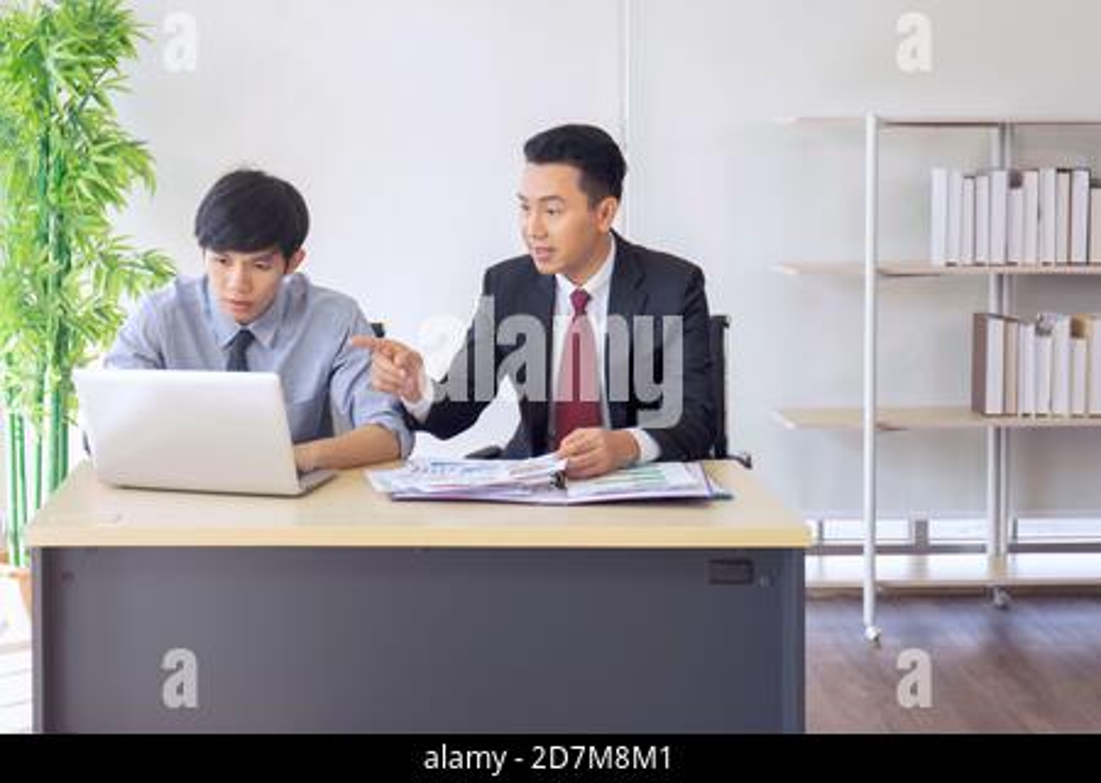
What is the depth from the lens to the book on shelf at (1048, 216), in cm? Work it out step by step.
Edges: (1048, 167), (1048, 264)
True size across the view ≈ 27.3 cm
Apparent size = 264 - 167 = 97 px
Focal length ≈ 1790 px
Depth = focal length · true size / apparent size = 1790 · 27.3 / 97 = 503.8 cm
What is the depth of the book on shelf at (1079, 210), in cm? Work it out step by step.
Edges: (1080, 168), (1077, 264)
True size across the view ≈ 26.9 cm
Apparent size = √((1080 - 1077)² + (264 - 168)²) = 96 px
Depth = focal length · true size / apparent size = 1790 · 26.9 / 96 = 501.6 cm
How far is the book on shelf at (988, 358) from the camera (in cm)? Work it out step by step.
Edges: (989, 312), (987, 415)
True size across the view ≈ 29.1 cm
Apparent size = √((989 - 987)² + (415 - 312)²) = 103 px
Depth = focal length · true size / apparent size = 1790 · 29.1 / 103 = 505.7 cm
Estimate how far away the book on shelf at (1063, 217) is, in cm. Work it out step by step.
Edges: (1063, 169), (1062, 265)
True size across the view ≈ 26.9 cm
Apparent size = √((1063 - 1062)² + (265 - 169)²) = 96 px
Depth = focal length · true size / apparent size = 1790 · 26.9 / 96 = 501.6 cm
